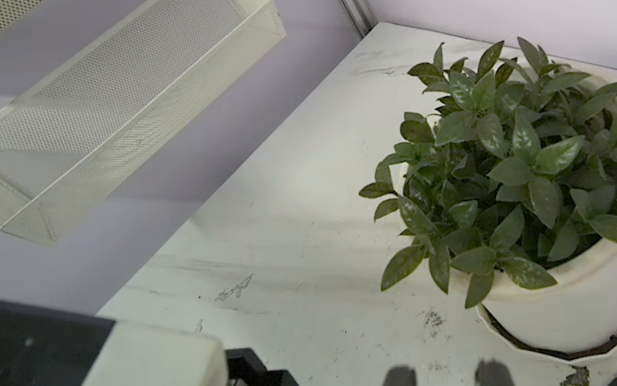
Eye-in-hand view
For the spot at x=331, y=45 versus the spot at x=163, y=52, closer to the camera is the spot at x=163, y=52.
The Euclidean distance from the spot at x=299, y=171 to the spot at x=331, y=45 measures 24.9 cm.
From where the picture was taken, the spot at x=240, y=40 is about 55.6 cm away.
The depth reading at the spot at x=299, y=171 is 64.7 cm.
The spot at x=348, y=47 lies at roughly 80.2 cm from the camera.
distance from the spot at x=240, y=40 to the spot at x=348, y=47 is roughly 29.3 cm
